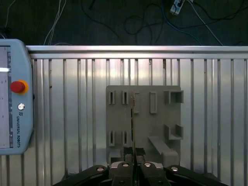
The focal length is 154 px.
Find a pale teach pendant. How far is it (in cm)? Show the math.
Position in the image: (14, 97)
Edges: (16, 39), (16, 154)
Size in pixels = 154 - 39 = 115 px
Actual size ≈ 29.1 cm
Depth = focal length * actual size / size in pixels = 154 * 29.1 / 115 = 39.0 cm
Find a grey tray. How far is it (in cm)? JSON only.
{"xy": [145, 123], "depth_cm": 42.2}
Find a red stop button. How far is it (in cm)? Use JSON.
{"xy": [17, 85], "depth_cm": 36.5}
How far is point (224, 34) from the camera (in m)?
1.290
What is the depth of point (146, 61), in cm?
42.9
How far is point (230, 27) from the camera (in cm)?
129.1
